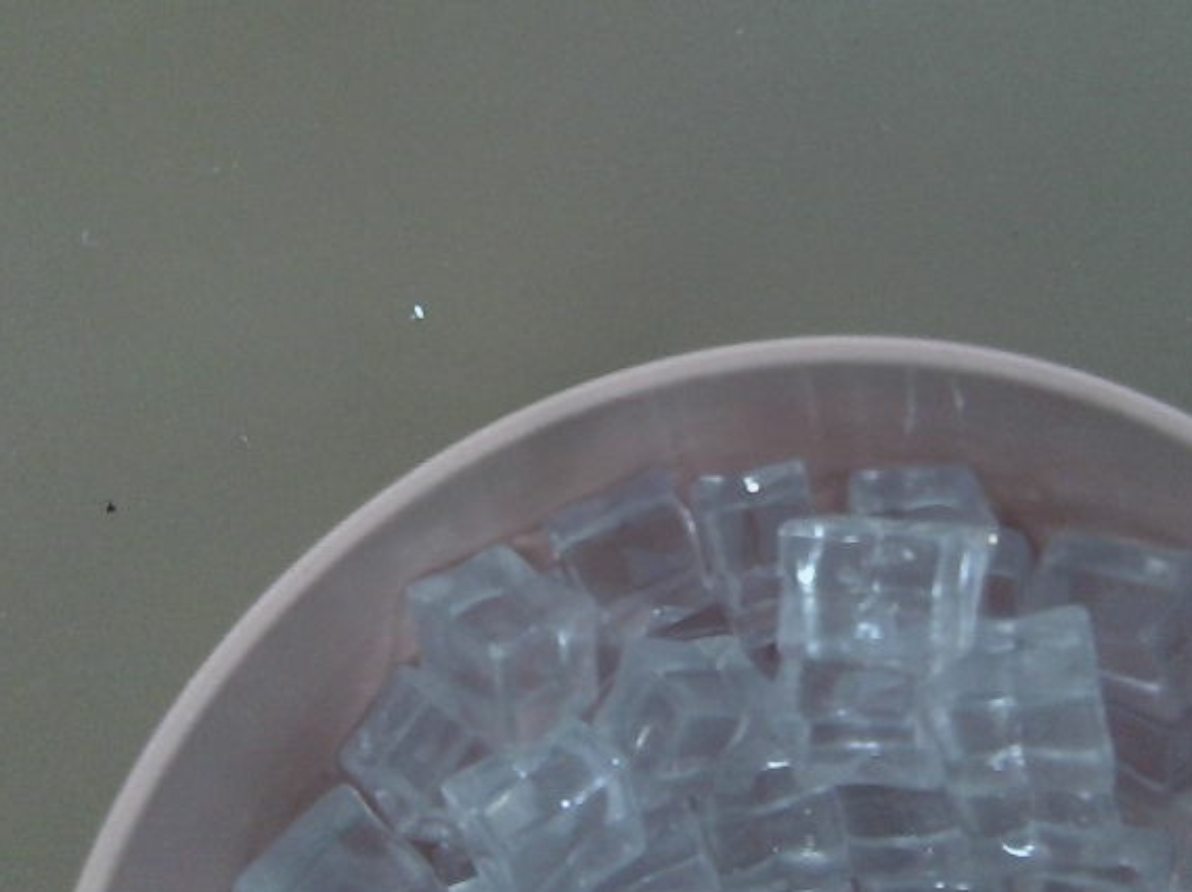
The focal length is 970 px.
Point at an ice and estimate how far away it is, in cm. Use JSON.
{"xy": [508, 635], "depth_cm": 14.6}
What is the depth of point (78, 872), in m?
0.21
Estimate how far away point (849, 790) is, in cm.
15.5
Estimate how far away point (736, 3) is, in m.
0.24
